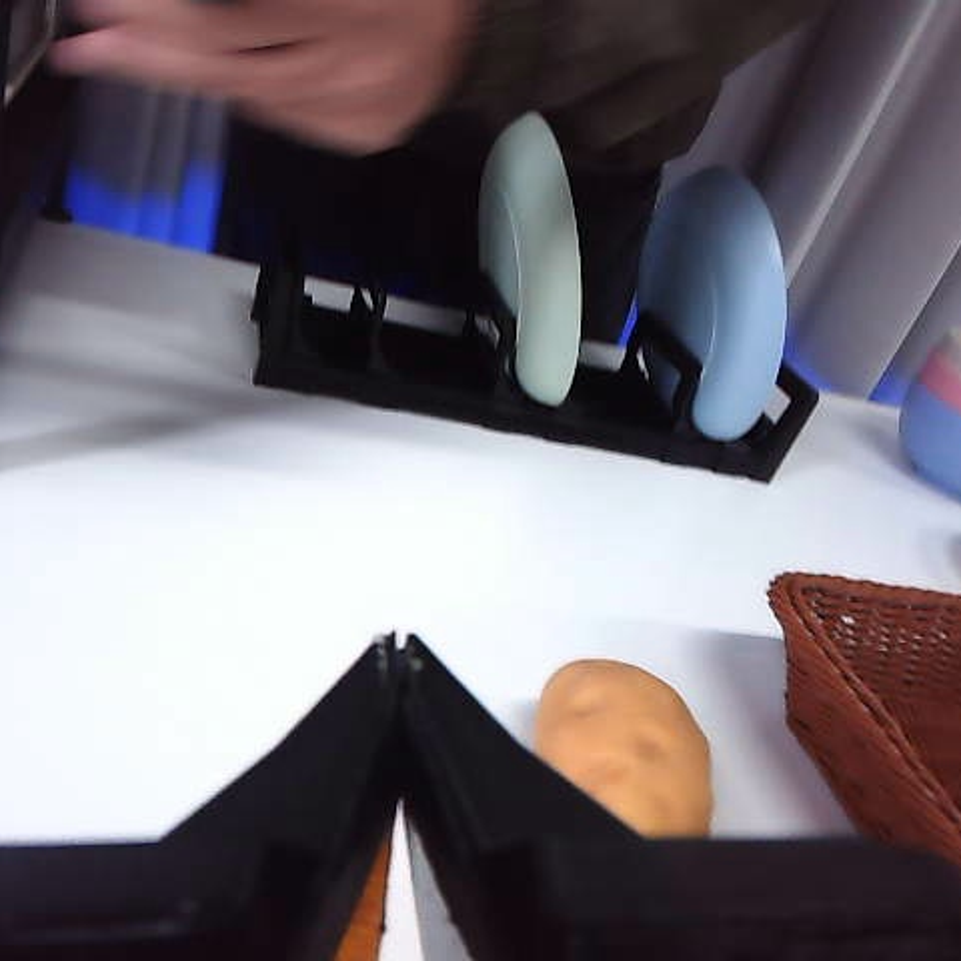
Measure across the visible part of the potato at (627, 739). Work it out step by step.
Actual size ~ 7.1 cm
Edge pixels: (549, 680), (712, 803)
Size in pixels = sqrt((712 - 549)**2 + (803 - 680)**2) = 204 px
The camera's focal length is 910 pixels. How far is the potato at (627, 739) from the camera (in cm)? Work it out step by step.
Depth = focal length * actual size / size in pixels = 910 * 7.1 / 204 = 31.7 cm
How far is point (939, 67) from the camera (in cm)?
85.5
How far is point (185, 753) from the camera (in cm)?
33.2
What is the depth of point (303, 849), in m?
0.07
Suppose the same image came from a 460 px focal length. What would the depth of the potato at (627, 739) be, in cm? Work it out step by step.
Depth = focal length * actual size / size in pixels = 460 * 7.1 / 204 = 16.0 cm
